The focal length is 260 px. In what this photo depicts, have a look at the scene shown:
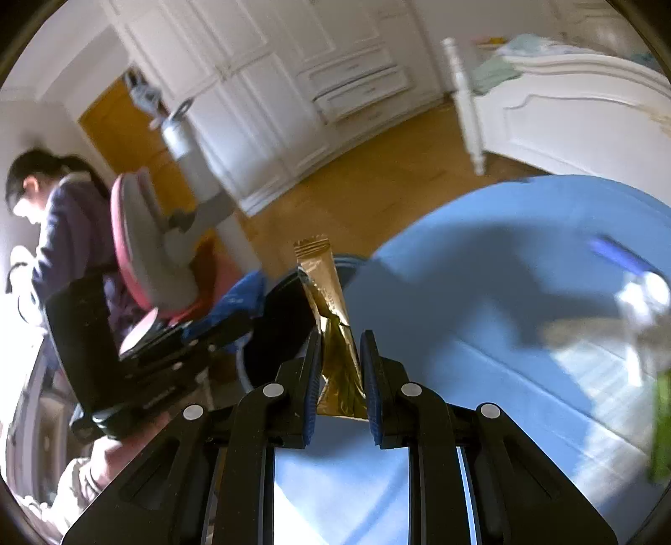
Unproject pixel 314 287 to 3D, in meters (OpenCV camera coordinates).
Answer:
(-0.010, 0.004, 0.115)

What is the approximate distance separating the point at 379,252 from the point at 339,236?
0.948 m

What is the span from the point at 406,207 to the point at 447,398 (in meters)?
1.101

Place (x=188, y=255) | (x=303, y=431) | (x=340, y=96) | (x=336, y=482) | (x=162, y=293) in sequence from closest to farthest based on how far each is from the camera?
(x=303, y=431) < (x=336, y=482) < (x=162, y=293) < (x=188, y=255) < (x=340, y=96)

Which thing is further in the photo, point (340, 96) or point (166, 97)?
point (340, 96)

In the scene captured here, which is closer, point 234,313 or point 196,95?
point 234,313

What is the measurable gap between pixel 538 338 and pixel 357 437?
152mm

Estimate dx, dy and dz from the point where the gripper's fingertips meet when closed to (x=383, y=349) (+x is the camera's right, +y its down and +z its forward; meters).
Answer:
(0.036, 0.018, 0.069)

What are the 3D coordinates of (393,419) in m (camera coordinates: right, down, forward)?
(0.017, 0.042, 0.068)

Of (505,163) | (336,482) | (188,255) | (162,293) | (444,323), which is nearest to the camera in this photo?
(336,482)

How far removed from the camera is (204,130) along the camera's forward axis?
4.507ft

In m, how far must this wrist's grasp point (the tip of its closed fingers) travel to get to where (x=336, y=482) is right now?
0.110

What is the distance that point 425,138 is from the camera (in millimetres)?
1580

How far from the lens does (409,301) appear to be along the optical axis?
0.707 feet

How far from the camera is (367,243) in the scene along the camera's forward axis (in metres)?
1.085

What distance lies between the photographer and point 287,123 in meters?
1.618

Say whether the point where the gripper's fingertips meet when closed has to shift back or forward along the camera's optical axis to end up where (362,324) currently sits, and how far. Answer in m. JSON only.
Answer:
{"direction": "forward", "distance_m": 0.090}

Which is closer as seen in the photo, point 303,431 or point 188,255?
point 303,431

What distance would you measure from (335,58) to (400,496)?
7.204 feet

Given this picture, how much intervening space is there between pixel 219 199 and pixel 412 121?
1.962 metres

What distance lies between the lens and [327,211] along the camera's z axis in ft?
4.602

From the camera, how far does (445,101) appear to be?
1.988 meters

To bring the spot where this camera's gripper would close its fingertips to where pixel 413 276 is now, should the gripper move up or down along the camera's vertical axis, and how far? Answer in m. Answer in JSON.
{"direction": "up", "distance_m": 0.039}

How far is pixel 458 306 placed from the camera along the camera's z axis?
0.193 metres

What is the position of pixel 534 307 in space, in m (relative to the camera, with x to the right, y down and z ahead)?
(0.156, 0.022, 0.160)

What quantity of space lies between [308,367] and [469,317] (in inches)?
5.82

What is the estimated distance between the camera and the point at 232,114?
139.8cm
